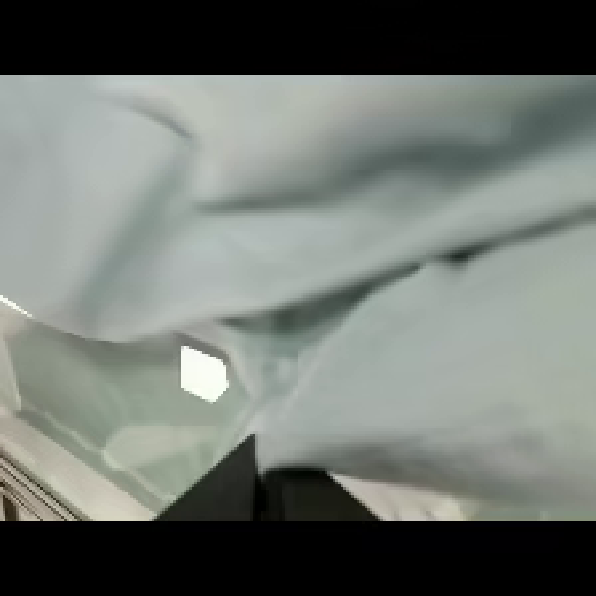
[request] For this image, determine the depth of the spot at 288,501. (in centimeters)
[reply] 15
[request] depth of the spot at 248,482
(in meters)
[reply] 0.16
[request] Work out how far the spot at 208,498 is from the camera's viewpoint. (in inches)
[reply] 6
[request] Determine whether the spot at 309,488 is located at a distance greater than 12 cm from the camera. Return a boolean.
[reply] True
